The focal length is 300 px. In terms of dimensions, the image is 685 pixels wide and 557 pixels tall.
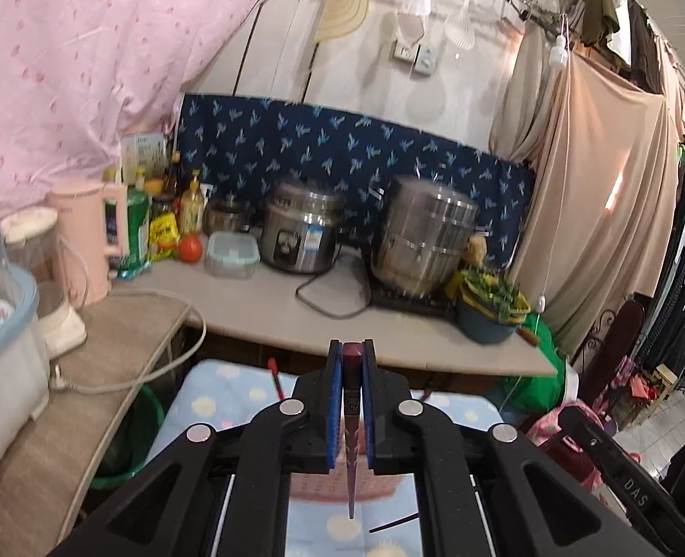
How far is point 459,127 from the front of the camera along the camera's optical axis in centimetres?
109.2

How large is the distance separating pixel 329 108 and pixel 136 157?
68.6 centimetres

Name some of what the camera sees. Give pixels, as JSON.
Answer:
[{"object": "dark red chopstick", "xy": [353, 422]}]

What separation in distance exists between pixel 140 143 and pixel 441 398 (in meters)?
1.156

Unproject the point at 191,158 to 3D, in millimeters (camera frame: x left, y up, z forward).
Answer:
(594, 460, 1015)

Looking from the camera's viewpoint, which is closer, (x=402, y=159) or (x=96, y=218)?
(x=96, y=218)

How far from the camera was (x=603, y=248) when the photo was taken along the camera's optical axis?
3.098 feet

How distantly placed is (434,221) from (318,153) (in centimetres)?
51.4

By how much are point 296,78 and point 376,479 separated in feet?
4.097

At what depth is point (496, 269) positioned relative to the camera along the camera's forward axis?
1068mm

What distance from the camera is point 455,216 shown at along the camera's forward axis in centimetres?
75.3

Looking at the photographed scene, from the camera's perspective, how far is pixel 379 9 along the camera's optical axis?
0.855 metres

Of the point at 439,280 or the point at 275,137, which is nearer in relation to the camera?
the point at 439,280

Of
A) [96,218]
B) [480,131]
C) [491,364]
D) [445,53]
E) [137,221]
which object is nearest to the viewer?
[96,218]

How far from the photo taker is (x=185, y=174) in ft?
3.403

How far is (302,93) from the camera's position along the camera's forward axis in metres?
1.015

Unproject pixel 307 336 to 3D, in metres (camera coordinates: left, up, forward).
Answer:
(0.079, -0.130, 0.675)

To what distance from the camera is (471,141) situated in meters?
1.119
